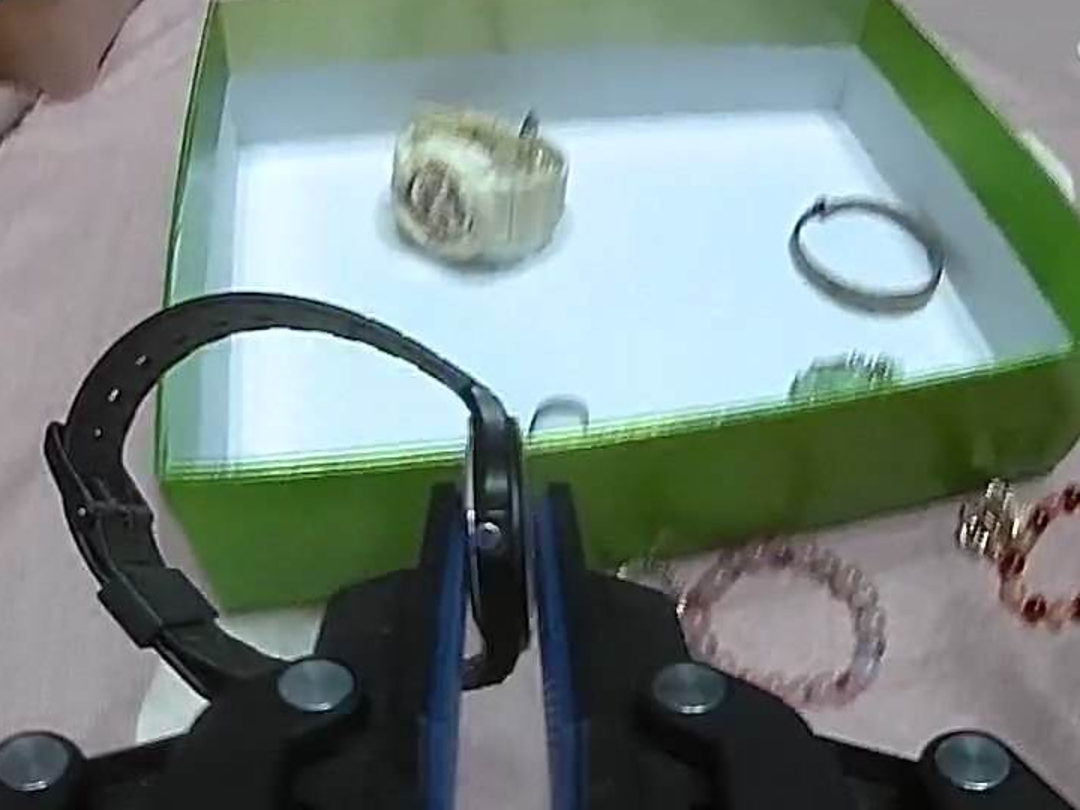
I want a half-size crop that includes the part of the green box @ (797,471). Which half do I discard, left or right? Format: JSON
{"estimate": "left"}
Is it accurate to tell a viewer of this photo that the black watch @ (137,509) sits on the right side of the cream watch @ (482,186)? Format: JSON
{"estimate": "no"}
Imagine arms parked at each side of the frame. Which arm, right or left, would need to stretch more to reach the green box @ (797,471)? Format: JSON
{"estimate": "left"}
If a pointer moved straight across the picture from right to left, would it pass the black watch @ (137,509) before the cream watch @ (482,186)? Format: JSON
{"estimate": "no"}
